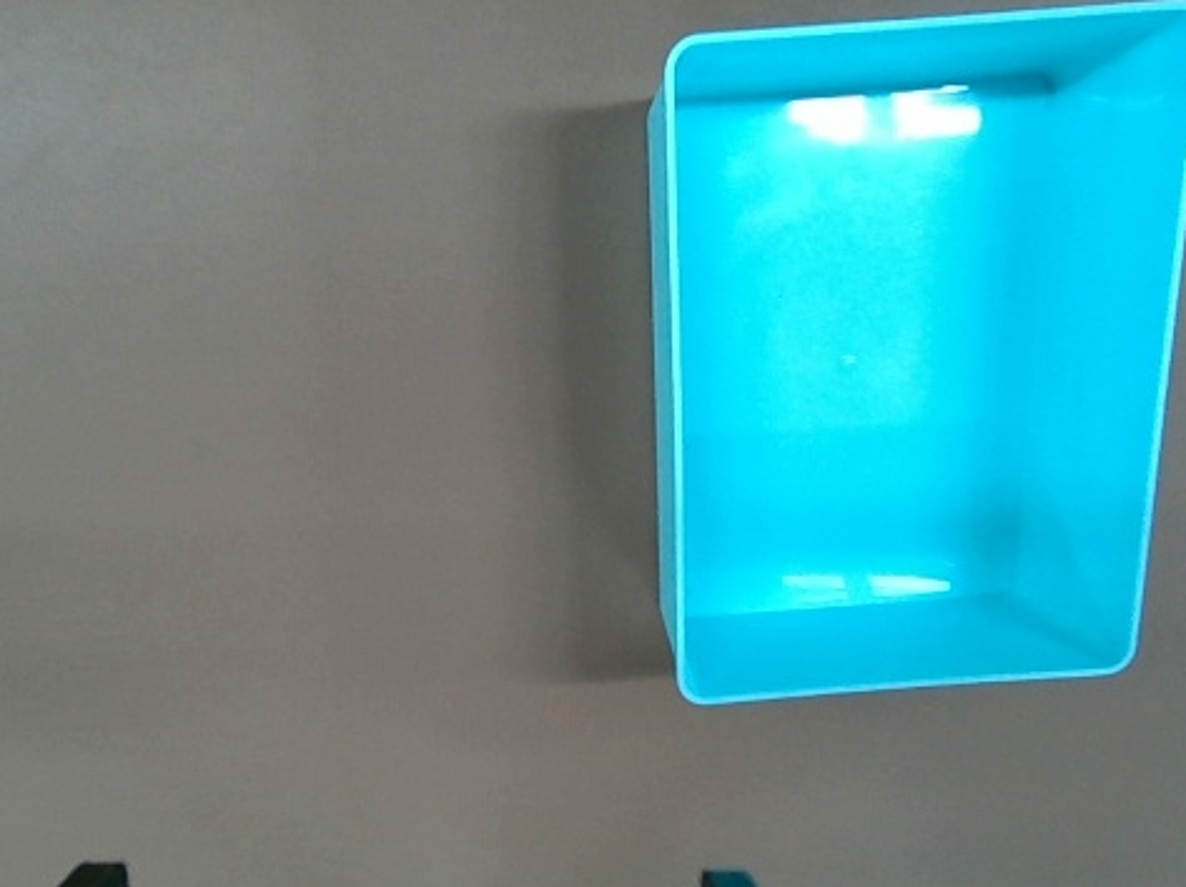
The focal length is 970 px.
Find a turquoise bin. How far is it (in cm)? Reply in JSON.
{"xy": [918, 219], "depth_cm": 54.2}
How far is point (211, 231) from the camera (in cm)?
53.7
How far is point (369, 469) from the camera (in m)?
0.57
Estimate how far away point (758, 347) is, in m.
0.56
